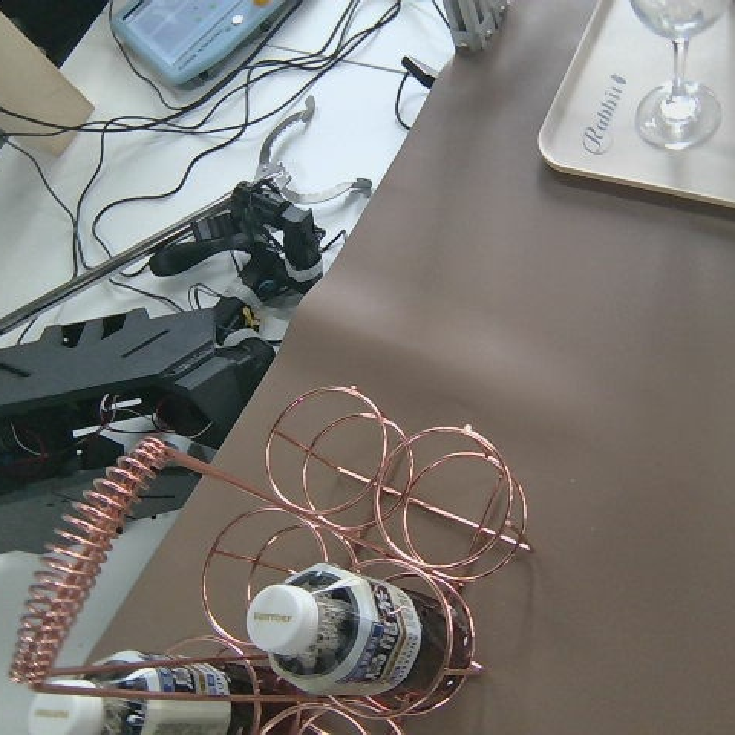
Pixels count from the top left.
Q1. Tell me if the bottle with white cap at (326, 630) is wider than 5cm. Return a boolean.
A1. true

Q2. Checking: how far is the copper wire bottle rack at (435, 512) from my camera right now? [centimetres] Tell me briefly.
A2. 54.6cm.

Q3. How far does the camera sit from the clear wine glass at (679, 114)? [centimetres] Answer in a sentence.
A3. I'd say 61.6cm.

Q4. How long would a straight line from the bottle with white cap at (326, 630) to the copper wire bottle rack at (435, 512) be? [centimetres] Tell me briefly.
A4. Roughly 21.3cm.

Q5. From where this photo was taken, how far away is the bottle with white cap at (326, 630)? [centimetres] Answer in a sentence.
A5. That's 34.0cm.

